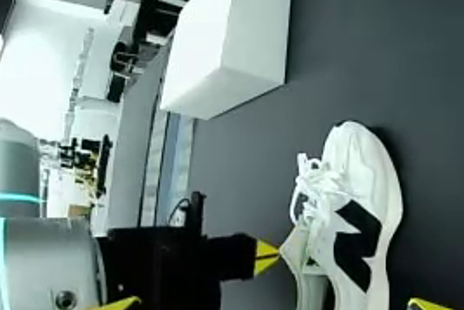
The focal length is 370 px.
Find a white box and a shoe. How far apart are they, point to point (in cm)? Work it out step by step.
White box: pixel (233, 26), depth ≈ 63.5 cm
Shoe: pixel (344, 209), depth ≈ 41.5 cm
Offset across the image ≈ 34.9 cm
Depth offset = 63.5 − 41.5 = 22.0 cm
Straight-line distance = √(offset across the image² + depth offset²) = √(34.9² + 22.0²) = 41.3 cm
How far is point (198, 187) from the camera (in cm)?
99.7
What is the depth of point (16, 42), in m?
3.618
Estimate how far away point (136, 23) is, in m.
3.307
